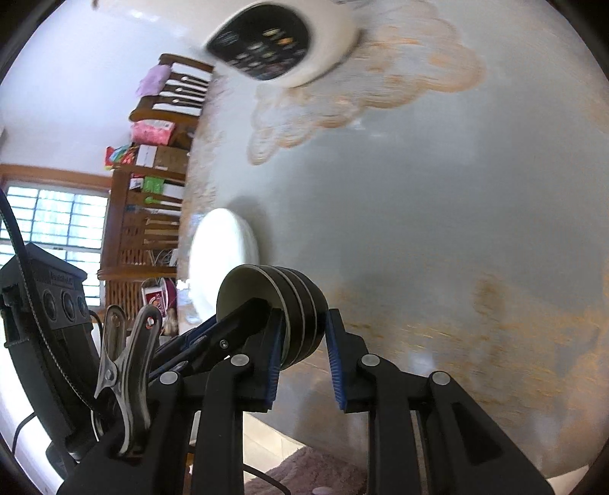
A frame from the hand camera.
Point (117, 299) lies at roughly 1372 millimetres from the camera.
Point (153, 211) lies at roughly 678 millimetres from the camera.
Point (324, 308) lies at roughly 128 millimetres from the camera.
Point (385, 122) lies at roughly 164 millimetres from the camera.
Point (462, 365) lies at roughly 115 millimetres from the camera.
